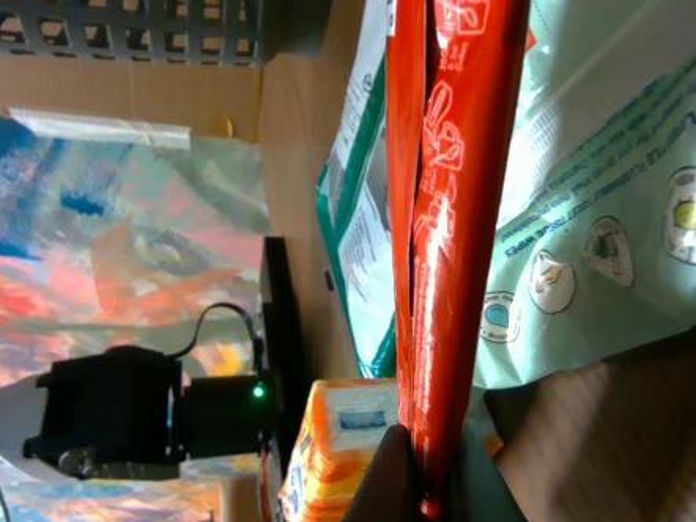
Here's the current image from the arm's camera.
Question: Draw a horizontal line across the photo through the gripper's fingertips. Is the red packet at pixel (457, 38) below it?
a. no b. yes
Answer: a

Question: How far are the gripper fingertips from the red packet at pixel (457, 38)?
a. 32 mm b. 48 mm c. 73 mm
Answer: c

